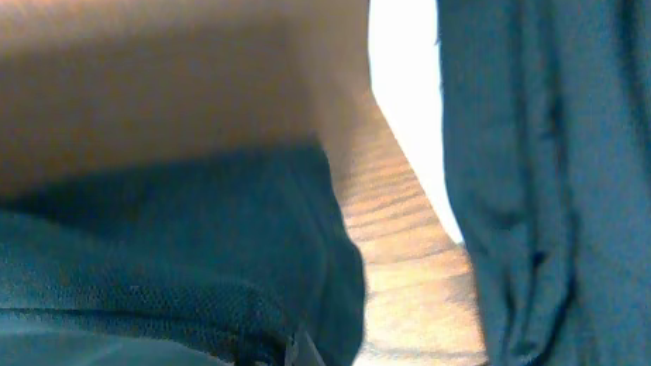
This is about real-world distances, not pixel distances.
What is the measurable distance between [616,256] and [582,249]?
1.6cm

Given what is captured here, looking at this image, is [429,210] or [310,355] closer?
[310,355]

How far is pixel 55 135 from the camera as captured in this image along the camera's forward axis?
0.738 feet

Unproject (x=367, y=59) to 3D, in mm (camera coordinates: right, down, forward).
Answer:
(22, -66, 252)

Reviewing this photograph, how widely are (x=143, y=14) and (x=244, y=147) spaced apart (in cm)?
8.5

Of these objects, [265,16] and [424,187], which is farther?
[424,187]

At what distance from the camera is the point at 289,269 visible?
0.746 ft

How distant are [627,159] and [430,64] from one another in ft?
0.37

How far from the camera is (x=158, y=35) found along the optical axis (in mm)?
231

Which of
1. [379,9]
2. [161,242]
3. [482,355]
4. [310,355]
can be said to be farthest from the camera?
[482,355]

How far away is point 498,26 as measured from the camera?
0.811 ft

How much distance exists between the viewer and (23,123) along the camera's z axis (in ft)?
0.73

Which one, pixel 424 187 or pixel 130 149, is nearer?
pixel 130 149

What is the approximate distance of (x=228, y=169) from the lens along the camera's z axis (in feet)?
0.79

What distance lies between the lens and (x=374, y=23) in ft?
0.82

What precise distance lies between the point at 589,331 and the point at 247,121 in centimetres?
22.1

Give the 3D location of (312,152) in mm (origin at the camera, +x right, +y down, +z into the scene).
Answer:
(-8, -16, 250)

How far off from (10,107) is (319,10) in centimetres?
16.8

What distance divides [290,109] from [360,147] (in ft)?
0.14

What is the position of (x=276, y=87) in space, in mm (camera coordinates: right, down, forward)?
(-26, -50, 244)

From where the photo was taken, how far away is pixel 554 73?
0.25 meters

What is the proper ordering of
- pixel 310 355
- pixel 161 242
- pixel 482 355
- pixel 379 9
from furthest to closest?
pixel 482 355
pixel 379 9
pixel 161 242
pixel 310 355

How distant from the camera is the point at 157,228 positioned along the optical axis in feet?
0.73
